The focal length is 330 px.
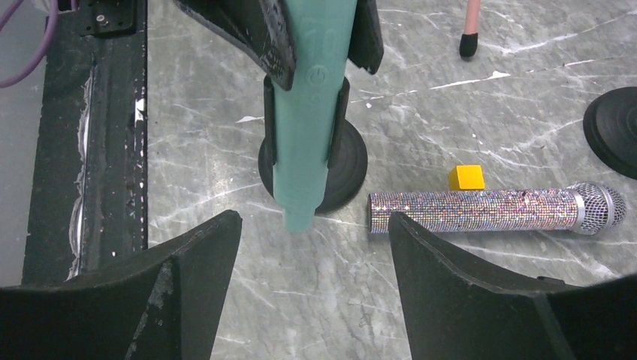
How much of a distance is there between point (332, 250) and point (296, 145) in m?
0.17

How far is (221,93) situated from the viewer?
38.6cm

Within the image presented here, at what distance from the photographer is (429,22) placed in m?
0.42

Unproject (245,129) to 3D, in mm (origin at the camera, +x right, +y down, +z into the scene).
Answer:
(-90, -56, 369)

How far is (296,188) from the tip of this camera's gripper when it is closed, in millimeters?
53

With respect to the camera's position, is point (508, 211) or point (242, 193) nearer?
point (508, 211)

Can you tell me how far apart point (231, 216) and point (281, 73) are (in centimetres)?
6.4

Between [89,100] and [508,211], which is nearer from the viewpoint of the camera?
[508,211]

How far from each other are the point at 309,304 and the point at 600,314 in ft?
0.95

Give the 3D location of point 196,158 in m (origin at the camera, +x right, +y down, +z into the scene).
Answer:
(-0.141, -0.022, 0.358)

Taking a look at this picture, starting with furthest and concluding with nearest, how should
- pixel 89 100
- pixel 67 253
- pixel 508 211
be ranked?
pixel 89 100, pixel 67 253, pixel 508 211

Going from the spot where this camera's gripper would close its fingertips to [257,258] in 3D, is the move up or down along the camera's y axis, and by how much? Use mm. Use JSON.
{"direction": "down", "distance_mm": 60}

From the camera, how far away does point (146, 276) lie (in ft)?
0.25

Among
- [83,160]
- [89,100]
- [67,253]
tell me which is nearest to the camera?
[67,253]

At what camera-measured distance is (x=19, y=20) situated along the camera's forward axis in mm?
424

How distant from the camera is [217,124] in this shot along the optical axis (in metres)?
0.37

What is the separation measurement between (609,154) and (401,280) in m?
0.35

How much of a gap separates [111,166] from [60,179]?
0.05m

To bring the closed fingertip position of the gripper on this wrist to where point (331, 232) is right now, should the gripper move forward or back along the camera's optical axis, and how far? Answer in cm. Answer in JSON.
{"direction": "forward", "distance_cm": 17.8}

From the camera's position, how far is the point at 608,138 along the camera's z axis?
342 millimetres

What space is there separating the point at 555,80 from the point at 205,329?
0.45 metres

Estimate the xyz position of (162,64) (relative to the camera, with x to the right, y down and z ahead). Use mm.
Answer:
(-201, -142, 402)

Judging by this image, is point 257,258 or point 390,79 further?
point 390,79

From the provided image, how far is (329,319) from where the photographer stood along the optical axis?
0.986ft

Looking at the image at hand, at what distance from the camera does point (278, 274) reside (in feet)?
1.03

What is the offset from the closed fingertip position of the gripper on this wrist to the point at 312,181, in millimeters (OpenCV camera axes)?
(-2, -17, 48)

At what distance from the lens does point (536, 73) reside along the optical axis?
389 millimetres
